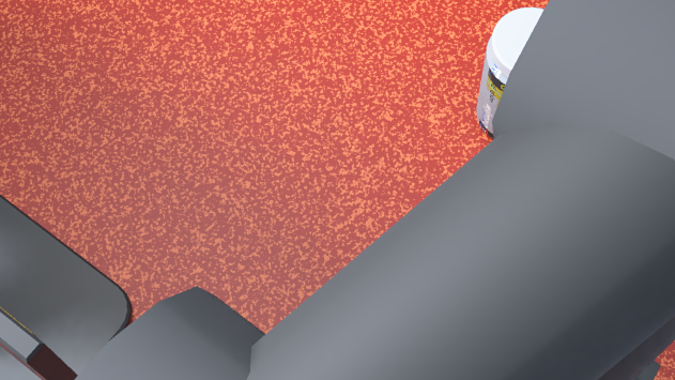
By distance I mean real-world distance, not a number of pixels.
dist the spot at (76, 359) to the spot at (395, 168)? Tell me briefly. Straight line: 28.6 centimeters.
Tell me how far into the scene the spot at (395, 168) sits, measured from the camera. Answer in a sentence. I'd say 85.9 centimeters.
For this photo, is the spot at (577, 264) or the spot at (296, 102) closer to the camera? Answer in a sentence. The spot at (577, 264) is nearer the lens.
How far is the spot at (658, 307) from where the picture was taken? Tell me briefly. Maybe 24.9 centimeters.
